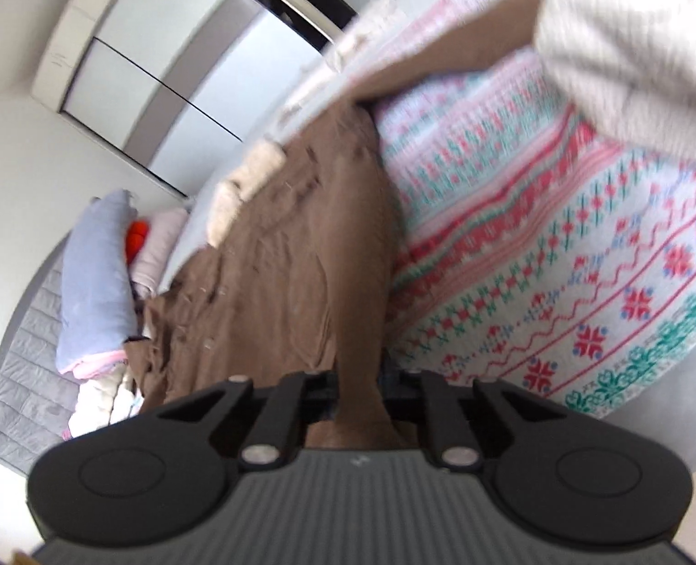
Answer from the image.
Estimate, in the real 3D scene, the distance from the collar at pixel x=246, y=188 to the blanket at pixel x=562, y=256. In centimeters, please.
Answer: ~58.7 centimeters.
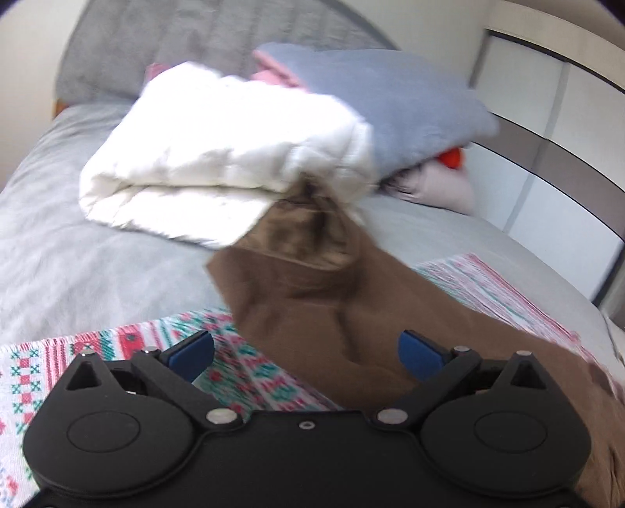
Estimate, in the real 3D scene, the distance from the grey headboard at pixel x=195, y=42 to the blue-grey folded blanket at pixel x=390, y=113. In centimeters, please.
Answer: ~58.3 centimeters.
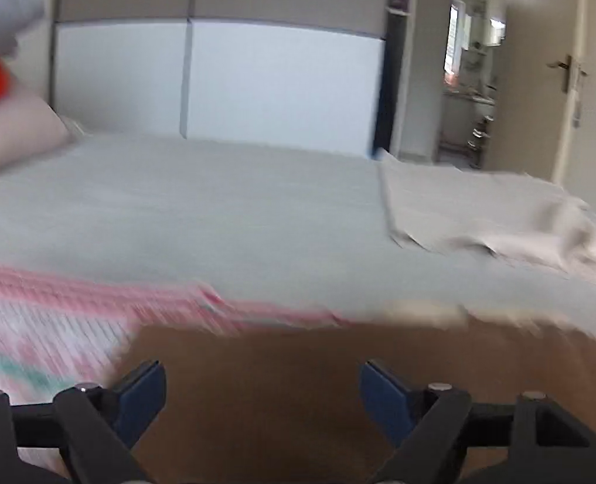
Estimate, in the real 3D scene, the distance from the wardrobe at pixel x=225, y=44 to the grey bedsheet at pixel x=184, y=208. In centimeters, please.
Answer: ~137.6 centimeters.
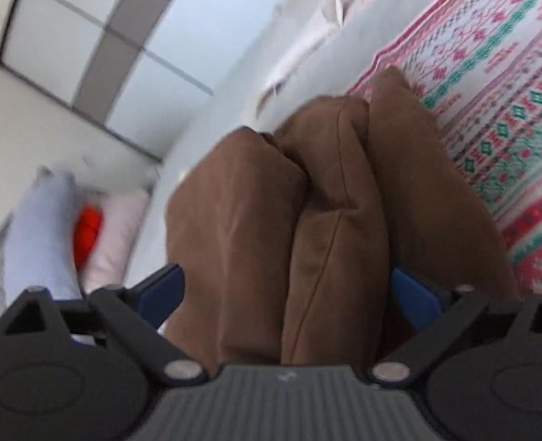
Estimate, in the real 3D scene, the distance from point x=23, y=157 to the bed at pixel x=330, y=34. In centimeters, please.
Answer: ~203.1 centimeters.
